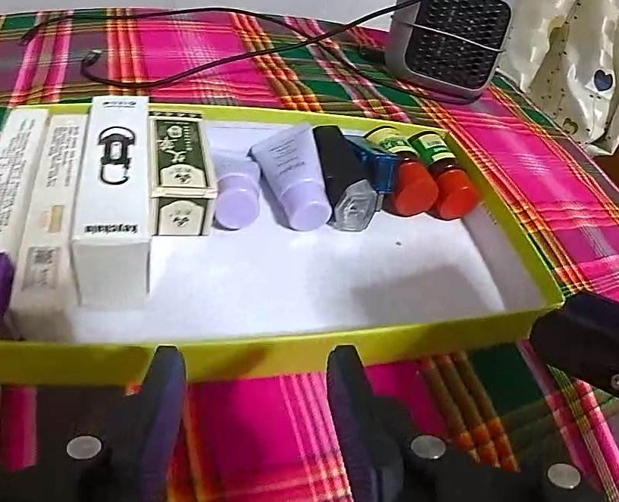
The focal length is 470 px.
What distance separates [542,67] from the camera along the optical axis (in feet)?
2.665

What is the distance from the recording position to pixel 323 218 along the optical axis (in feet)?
0.790

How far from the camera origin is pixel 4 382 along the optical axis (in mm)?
147

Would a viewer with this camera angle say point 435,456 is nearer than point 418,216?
Yes

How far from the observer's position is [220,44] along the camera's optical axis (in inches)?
15.71

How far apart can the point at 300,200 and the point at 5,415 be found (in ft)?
0.551

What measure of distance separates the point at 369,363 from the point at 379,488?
4.96 inches

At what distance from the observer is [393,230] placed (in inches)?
10.44

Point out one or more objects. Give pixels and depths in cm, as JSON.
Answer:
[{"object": "green box", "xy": [177, 182], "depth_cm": 19.8}, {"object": "yellow-green tray", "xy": [263, 358], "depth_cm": 17.0}]

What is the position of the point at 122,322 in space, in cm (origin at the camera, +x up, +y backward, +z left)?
(-3.0, -18.1, 7.7)

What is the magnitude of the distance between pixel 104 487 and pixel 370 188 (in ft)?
0.648

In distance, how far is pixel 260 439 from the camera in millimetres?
167

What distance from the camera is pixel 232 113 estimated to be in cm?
25.7

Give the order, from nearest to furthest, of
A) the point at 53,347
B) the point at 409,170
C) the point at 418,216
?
the point at 53,347 → the point at 409,170 → the point at 418,216

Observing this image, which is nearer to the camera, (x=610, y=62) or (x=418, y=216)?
(x=418, y=216)

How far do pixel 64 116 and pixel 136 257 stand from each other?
108 mm

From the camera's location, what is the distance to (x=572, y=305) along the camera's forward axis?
0.464 feet

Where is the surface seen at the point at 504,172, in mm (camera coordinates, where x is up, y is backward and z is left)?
(64, -362, -165)
